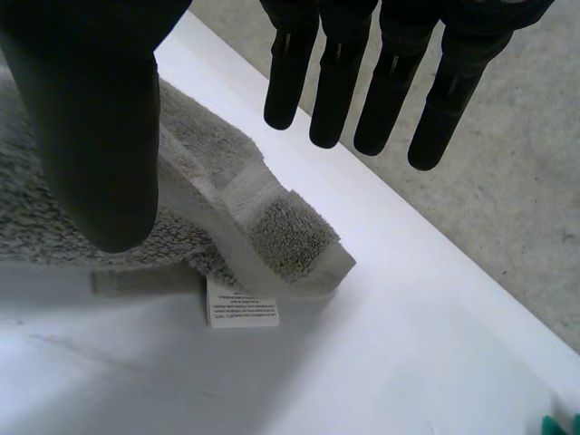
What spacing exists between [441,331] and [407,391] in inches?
3.80

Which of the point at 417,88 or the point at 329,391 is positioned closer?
the point at 329,391

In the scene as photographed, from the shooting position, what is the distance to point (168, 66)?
1.435ft

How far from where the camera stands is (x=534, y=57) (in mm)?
451

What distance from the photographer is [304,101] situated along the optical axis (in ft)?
2.081

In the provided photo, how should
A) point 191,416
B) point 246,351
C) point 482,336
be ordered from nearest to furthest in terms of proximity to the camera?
1. point 191,416
2. point 246,351
3. point 482,336

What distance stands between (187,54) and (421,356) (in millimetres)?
488

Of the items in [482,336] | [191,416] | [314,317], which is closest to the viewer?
[191,416]

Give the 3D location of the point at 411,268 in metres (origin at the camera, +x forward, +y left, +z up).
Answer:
(0.370, -0.130, -0.056)

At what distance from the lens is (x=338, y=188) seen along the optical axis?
1.412 ft

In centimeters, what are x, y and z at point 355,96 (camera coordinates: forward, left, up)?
(58.6, -11.3, 19.4)

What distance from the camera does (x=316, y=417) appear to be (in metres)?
0.178

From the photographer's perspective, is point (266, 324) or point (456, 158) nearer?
point (266, 324)

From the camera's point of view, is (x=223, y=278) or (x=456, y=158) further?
(x=456, y=158)

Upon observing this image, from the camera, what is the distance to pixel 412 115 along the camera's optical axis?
0.542 m

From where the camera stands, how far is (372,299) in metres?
0.283

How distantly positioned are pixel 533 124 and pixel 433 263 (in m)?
0.235

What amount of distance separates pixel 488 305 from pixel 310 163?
269 millimetres

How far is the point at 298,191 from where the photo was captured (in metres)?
0.358

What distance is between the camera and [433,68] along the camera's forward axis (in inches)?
20.33

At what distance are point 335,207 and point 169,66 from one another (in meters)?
0.270

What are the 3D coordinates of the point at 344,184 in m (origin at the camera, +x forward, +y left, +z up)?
(0.452, -0.073, 0.038)

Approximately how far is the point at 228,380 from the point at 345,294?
0.125m
